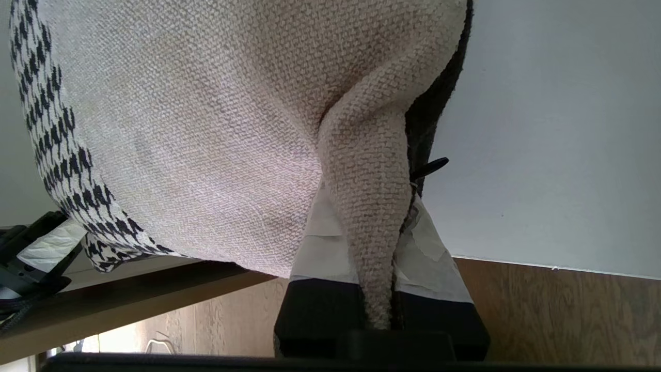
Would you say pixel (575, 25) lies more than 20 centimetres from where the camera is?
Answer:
Yes
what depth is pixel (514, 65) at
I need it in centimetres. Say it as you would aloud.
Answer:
Fifty centimetres
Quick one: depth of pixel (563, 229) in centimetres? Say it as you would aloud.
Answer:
Forty-eight centimetres
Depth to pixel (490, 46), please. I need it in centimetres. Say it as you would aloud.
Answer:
Fifty-two centimetres
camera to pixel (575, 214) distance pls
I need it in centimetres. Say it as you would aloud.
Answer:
Forty-seven centimetres
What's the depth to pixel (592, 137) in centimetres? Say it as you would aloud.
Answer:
Forty-five centimetres
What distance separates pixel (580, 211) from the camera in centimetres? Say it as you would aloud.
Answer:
Forty-seven centimetres
